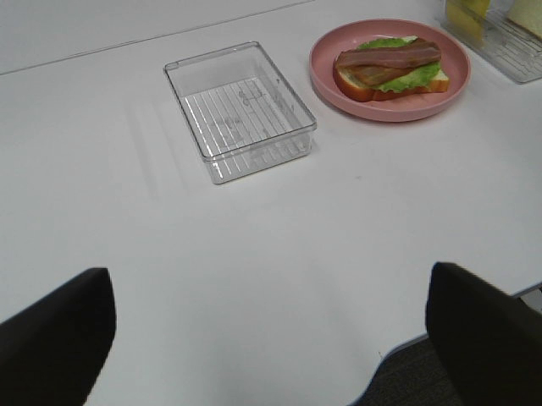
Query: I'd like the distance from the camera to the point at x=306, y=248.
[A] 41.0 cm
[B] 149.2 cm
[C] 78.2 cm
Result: A
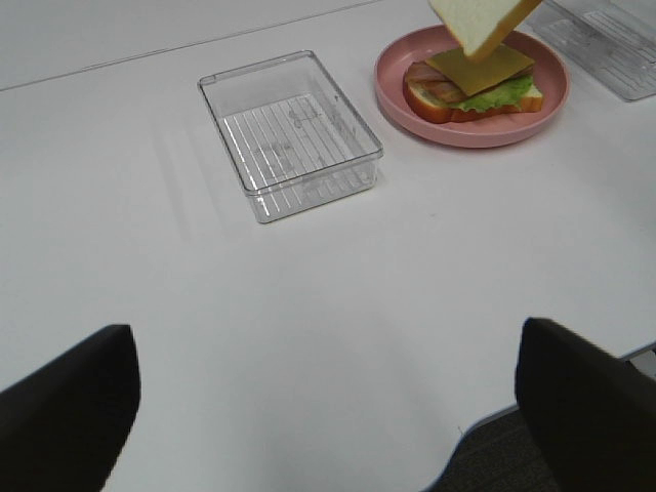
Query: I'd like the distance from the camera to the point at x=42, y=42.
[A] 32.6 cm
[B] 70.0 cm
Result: B
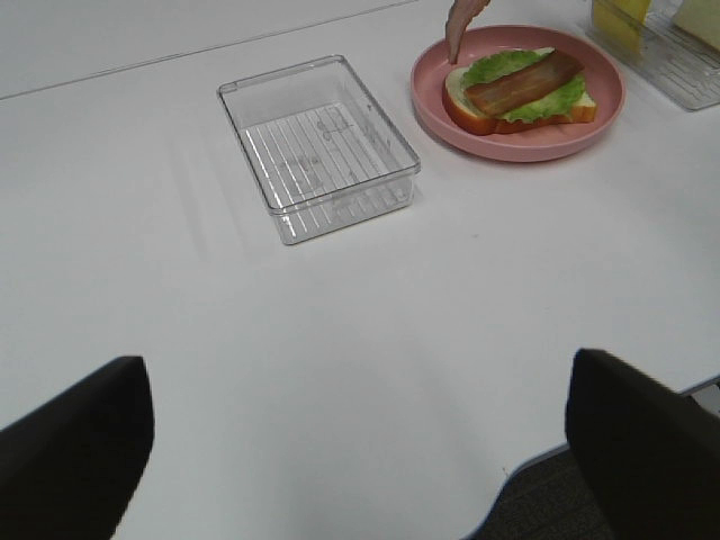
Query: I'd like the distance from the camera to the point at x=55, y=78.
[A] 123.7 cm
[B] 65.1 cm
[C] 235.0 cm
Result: B
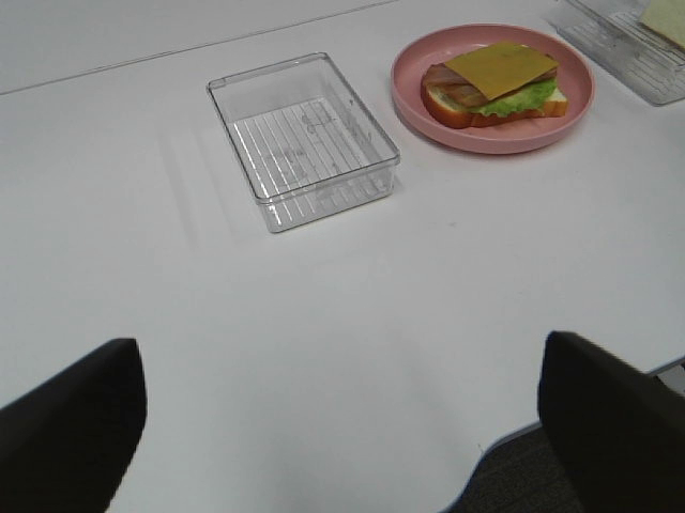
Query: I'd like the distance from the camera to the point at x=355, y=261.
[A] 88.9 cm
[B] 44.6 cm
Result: B
